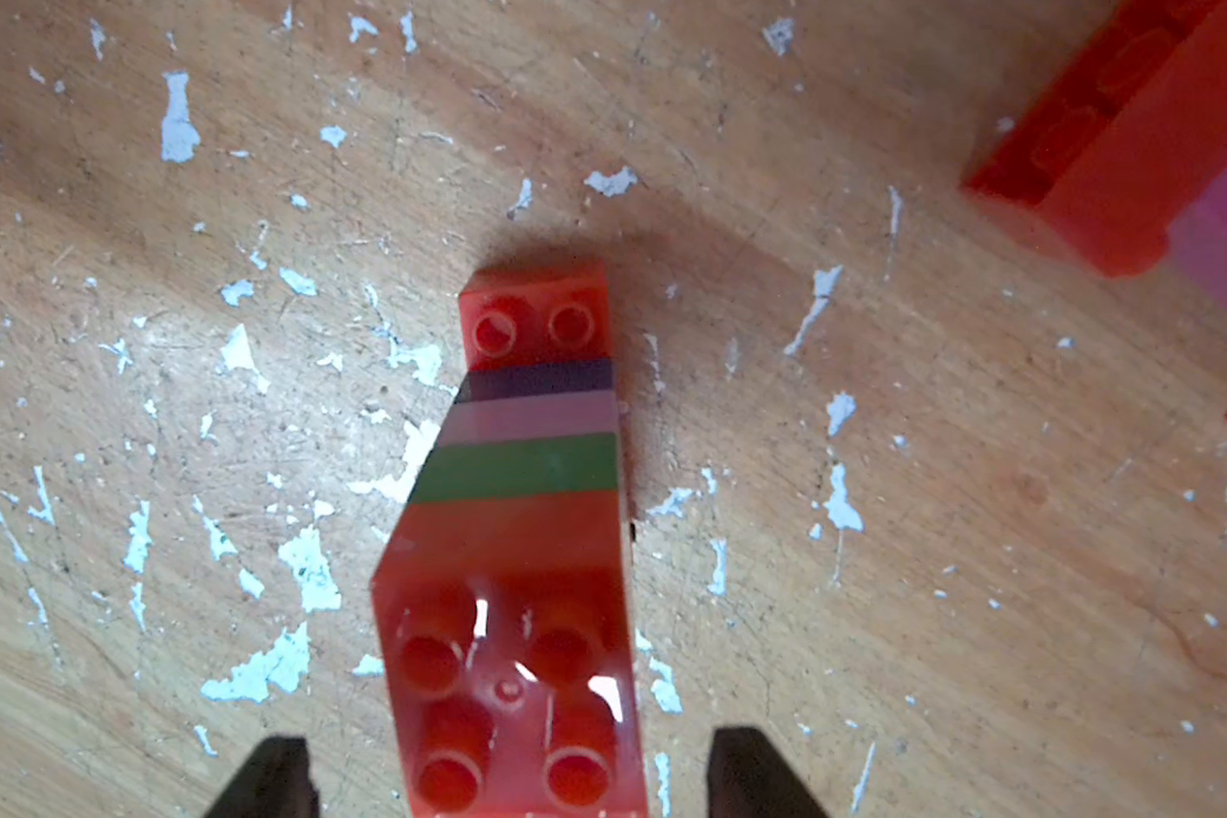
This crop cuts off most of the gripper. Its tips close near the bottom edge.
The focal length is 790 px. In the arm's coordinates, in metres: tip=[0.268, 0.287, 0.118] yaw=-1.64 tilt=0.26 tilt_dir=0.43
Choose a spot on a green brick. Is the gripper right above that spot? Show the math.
Green brick: pixel (530, 466)
Spot straight below the gripper: (528, 702)
Gap right in the picture ≈ -0.003 m
Gap up in the picture ≈ 0.020 m
Picture right, in the arm's axes = (cos(yaw), sin(yaw)) = (cos(-1.64), sin(-1.64)) = (-0.069, -0.998)
Picture up, in the arm's axes = (-sin(yaw), cos(yaw)) = (0.998, -0.069)
Move = gap right × picture right + gap up × picture up = -0.003 × (-0.069, -0.998) + 0.020 × (0.998, -0.069) = (0.020, 0.002) m
Target = tip + move = (0.268, 0.287) + (0.020, 0.002) = (0.288, 0.289) m
Distance to move = √(0.020² + 0.002²) = 0.02010 m
Lined up (within 0.02 m)? 0.02010 ≥ 0.02, so no
